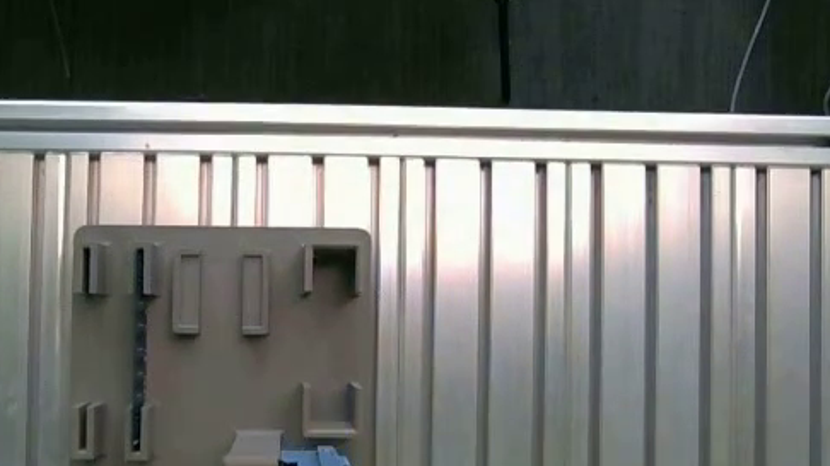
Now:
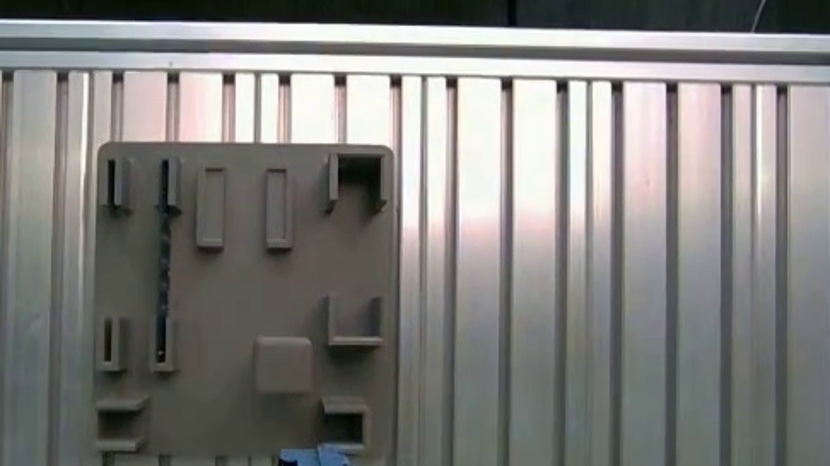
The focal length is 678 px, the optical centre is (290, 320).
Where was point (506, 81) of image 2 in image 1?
[484, 161]
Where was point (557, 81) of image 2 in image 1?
[536, 162]
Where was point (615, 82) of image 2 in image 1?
[594, 163]
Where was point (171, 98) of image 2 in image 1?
[148, 178]
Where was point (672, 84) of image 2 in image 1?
[651, 165]
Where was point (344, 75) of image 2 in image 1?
[321, 156]
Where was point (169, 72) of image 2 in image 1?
[146, 153]
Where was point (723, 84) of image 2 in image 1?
[702, 165]
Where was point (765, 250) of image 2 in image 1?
[745, 328]
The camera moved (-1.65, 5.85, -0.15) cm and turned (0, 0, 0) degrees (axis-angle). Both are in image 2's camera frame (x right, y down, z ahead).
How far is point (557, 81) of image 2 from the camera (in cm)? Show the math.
Match in image 1: (536, 162)
Lens distortion: small
With the camera's turn undone = (536, 162) rotated by (0, 0, 0) degrees = (536, 162)
Shift in y = 162 - 81 = 81 px
Pixels from centre = 162 - 320 = -158 px
Depth = (focal length · move down - pixels from centre · move ahead) / shift = (678 · 5.85 - (-158) · (-0.15)) / 81 = (3966.3 - 23.7) / 81 = 3942.6 / 81 = 48.7 cm
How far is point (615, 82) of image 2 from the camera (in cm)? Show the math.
Match in image 1: (594, 163)
Lens distortion: small
With the camera's turn undone = (594, 163) rotated by (0, 0, 0) degrees = (594, 163)
Shift in y = 163 - 82 = 81 px
Pixels from centre = 163 - 320 = -157 px
Depth = (focal length · move down - pixels from centre · move ahead) / shift = (678 · 5.85 - (-157) · (-0.15)) / 81 = (3966.3 - 23.55) / 81 = 3942.75 / 81 = 48.7 cm
